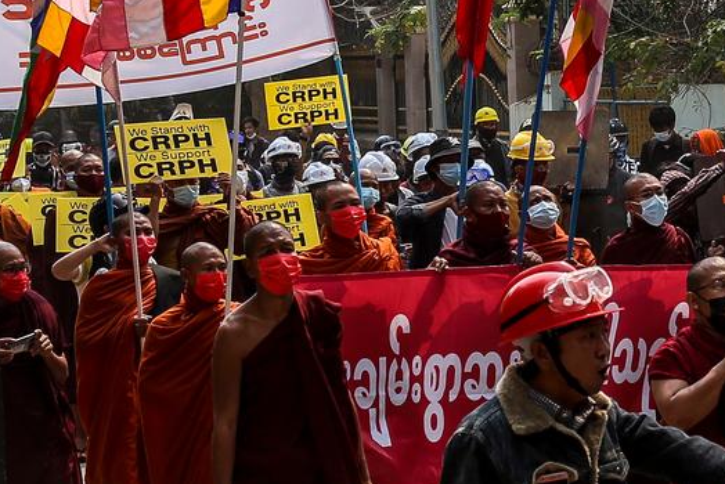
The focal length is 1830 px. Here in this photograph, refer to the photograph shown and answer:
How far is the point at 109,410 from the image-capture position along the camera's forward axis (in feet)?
27.8

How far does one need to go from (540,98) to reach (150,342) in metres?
1.88

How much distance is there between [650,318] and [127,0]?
8.30 feet

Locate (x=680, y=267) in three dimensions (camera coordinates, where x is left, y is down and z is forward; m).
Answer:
(-1.30, 0.11, 7.63)

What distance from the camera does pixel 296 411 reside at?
6.18 meters

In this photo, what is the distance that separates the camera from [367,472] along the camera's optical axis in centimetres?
640

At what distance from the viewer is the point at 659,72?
65.8ft

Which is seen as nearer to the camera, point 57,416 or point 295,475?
point 295,475

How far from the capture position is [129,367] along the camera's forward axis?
8.47 m

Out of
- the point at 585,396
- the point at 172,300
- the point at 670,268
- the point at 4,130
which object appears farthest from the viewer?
the point at 4,130

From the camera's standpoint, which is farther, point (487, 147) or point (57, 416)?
point (487, 147)

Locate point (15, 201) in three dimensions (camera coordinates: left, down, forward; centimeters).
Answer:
(223, -26, 1167)

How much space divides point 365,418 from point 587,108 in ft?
5.47

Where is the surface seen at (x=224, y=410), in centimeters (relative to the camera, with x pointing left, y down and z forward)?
(46, 57, 612)

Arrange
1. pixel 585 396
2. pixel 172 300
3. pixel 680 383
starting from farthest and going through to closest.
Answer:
1. pixel 172 300
2. pixel 680 383
3. pixel 585 396

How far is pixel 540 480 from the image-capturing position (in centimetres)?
391

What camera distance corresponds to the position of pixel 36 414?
25.5 ft

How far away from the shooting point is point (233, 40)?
10.6 m

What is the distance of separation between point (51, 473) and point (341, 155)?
10414 millimetres

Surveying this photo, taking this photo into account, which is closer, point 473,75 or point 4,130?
point 473,75

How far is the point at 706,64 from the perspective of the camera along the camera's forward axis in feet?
59.2

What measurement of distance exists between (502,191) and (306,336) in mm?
3313

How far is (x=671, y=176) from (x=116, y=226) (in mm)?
4705
